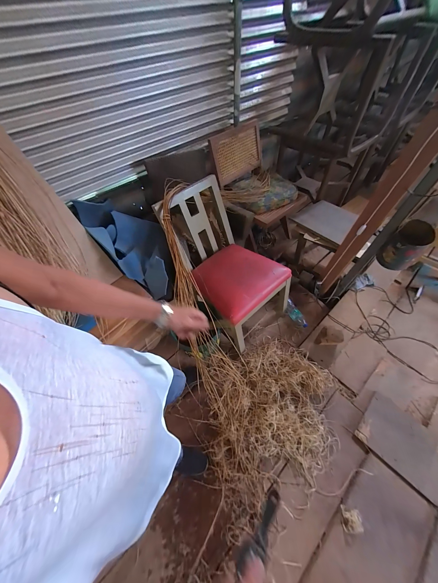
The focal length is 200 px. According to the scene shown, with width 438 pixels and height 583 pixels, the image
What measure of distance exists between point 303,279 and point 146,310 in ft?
4.699

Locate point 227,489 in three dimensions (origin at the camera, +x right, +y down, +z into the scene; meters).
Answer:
(0.043, 0.959, 0.963)

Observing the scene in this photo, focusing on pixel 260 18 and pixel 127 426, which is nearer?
pixel 127 426

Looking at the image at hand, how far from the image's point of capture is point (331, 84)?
1.289 metres

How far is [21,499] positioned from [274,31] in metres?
2.238

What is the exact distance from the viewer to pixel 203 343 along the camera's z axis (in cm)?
106.5

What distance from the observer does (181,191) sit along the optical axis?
1.045 m

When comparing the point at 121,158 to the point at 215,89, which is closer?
the point at 121,158

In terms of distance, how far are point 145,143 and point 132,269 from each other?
0.828m

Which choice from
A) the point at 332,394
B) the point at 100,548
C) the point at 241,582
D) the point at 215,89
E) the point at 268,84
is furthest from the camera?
the point at 268,84

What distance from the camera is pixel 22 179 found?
941 mm

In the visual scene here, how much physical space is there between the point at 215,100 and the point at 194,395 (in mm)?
2033

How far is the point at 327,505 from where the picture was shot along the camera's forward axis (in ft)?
2.984

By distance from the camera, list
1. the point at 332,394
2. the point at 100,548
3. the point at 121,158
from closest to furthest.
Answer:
the point at 100,548
the point at 332,394
the point at 121,158

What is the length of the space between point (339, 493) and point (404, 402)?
0.595 meters

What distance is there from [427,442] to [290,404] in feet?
2.174

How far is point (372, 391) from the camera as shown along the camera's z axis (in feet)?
3.757

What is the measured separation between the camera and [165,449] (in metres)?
0.423

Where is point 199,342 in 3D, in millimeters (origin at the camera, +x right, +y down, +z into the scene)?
(-103, 271, 1057)

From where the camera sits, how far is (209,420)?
1114 millimetres

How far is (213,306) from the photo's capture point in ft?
3.703

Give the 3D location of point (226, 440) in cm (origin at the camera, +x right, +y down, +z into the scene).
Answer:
(4.0, 78.9, 105.5)
